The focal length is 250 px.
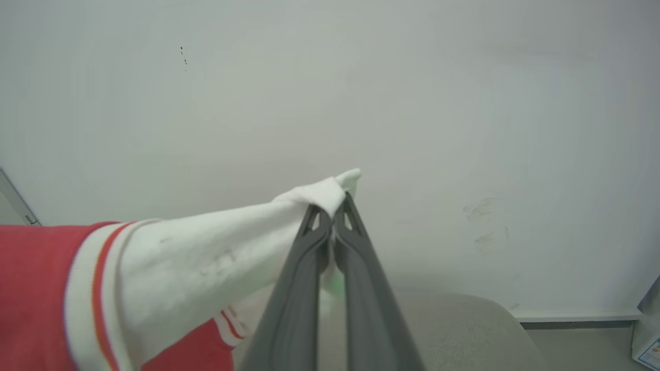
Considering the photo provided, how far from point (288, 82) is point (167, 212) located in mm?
516

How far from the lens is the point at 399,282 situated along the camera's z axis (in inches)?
28.55

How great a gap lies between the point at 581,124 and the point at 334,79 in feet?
1.674

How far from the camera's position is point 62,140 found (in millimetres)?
648

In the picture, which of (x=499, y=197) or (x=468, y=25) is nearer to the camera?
(x=468, y=25)

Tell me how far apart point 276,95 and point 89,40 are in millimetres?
432

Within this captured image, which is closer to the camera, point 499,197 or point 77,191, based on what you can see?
point 499,197

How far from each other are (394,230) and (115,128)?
752 millimetres

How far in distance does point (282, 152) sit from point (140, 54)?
14.44 inches

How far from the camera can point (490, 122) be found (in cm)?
50.8

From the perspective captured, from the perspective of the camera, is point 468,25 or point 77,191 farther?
point 77,191

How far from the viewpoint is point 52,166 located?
2.267 ft

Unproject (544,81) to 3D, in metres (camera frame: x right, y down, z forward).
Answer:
(0.414, -0.193, 0.463)

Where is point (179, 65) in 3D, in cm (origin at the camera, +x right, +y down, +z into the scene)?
(-31.9, -25.1, 53.0)

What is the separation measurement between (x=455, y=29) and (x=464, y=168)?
28.0cm

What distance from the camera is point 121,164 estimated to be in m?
0.659

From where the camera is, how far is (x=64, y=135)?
640mm

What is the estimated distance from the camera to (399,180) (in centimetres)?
58.7

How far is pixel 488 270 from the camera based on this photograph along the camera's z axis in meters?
0.670

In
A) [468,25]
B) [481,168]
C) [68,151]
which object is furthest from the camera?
[68,151]

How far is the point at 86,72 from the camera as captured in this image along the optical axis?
556 mm

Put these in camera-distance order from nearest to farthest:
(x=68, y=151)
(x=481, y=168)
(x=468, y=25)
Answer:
(x=468, y=25)
(x=481, y=168)
(x=68, y=151)

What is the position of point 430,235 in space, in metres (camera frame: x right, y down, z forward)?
(0.261, 0.136, 0.643)
